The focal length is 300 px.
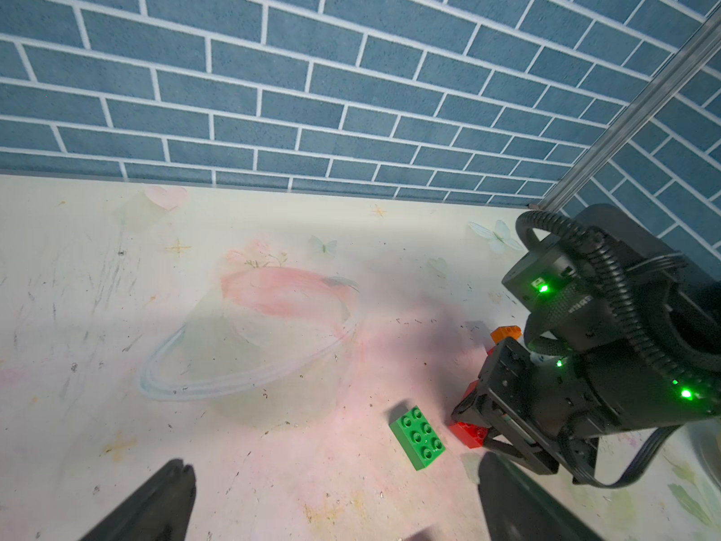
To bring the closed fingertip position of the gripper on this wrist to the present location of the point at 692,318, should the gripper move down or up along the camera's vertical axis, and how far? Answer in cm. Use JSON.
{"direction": "up", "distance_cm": 3.5}

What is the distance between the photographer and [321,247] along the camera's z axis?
438 mm

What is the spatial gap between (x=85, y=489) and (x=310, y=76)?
46.3cm

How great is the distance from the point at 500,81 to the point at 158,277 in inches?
21.68

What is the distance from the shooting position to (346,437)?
11.59 inches

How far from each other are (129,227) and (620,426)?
49.0 cm

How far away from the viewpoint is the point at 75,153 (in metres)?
0.381

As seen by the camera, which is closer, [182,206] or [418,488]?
[418,488]

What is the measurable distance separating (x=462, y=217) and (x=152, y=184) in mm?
534

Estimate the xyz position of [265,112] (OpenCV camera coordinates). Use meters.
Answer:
(-0.133, -0.202, 0.420)

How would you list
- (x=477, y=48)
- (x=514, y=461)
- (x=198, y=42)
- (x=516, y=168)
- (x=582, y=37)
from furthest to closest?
(x=516, y=168) → (x=582, y=37) → (x=477, y=48) → (x=198, y=42) → (x=514, y=461)

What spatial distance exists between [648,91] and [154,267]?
0.853 metres

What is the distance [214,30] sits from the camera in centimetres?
34.0

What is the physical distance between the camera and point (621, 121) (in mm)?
647

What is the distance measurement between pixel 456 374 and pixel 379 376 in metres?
0.104

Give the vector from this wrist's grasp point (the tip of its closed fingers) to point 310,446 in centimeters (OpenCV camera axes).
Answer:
(-4.1, 10.2, 18.7)

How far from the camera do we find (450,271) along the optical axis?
501 mm

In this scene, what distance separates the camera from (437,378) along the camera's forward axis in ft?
1.221

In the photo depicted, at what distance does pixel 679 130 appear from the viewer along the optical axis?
592 mm

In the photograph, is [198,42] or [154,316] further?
[198,42]

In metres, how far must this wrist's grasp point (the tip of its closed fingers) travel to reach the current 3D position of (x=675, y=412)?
0.186

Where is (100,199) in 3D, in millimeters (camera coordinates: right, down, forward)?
(-329, -84, 363)

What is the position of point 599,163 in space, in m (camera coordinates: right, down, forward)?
(0.492, -0.206, 0.689)

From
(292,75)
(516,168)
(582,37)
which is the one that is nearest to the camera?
(292,75)

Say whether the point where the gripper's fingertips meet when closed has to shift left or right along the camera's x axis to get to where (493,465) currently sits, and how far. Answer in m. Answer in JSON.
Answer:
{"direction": "right", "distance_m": 0.044}

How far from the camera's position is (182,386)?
27.0cm

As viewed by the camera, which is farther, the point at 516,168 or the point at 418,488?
the point at 516,168
